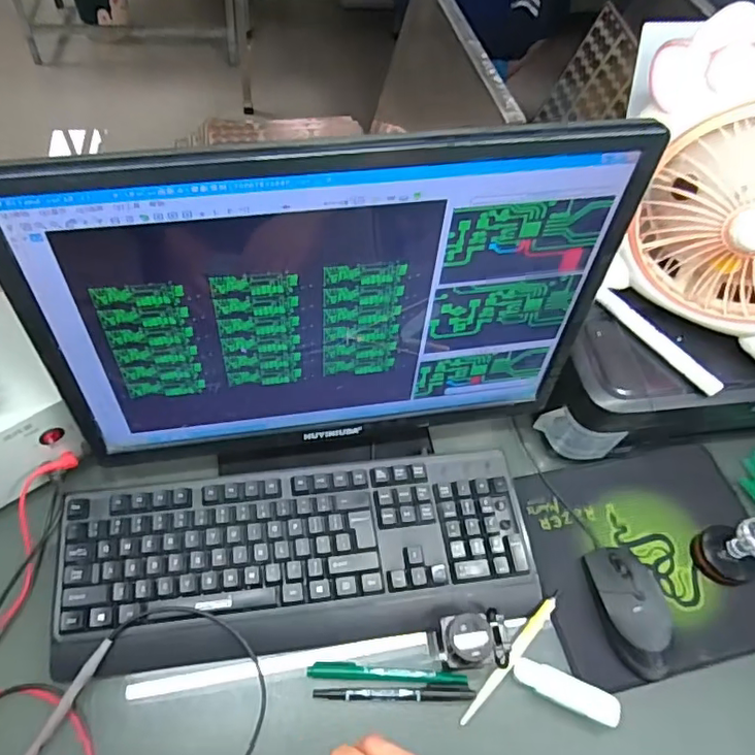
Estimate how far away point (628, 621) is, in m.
0.516
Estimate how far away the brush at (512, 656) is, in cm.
51.4
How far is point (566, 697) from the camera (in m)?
0.489
